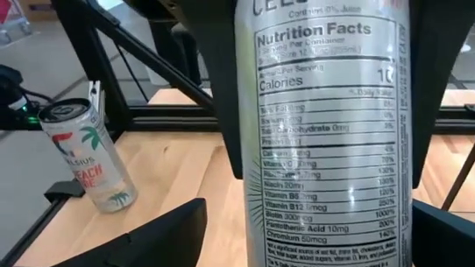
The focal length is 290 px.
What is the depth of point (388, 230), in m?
0.081
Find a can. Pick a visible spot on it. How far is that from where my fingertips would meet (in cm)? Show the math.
Where the fingertips would meet: at (305, 207), depth ≈ 10.9 cm
Can: at (329, 158), depth ≈ 7.6 cm
Ahead = object depth − fingertip depth = 7.6 − 10.9 = -3.3 cm
Right of the fingertips ≈ 0.3 cm
Down from the fingertips ≈ -1.9 cm
Distance = √(ahead² + right² + down²) = √((-3.3)² + 0.3² + (-1.9)²) = 3.8 cm
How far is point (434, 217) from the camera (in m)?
0.086
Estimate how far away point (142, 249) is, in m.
0.066
